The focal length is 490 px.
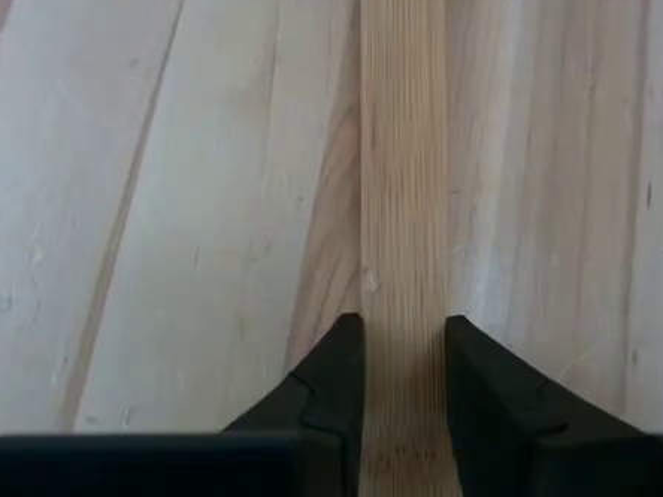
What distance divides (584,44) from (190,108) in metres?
0.09

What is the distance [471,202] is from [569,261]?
0.02 m

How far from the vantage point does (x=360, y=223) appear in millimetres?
103

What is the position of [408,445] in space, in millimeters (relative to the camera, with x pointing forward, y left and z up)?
(92, -15, -38)

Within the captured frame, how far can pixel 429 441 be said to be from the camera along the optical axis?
9.2 centimetres

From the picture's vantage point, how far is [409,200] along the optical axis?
102 mm

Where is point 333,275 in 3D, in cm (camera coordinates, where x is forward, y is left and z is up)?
(10.2, -0.1, -0.6)

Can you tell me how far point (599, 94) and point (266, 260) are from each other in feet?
0.27

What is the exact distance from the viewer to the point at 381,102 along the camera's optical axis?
0.11 meters

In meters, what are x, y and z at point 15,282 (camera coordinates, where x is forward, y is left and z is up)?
(0.103, 0.065, -0.007)

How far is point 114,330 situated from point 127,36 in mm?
65

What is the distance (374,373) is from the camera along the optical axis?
9.5cm

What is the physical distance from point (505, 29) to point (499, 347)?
0.238ft

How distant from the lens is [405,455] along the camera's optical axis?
92mm

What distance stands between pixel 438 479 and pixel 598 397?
0.122 feet

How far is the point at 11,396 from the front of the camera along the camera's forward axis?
3.93 inches

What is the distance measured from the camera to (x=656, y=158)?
0.10m

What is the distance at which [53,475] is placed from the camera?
0.117ft
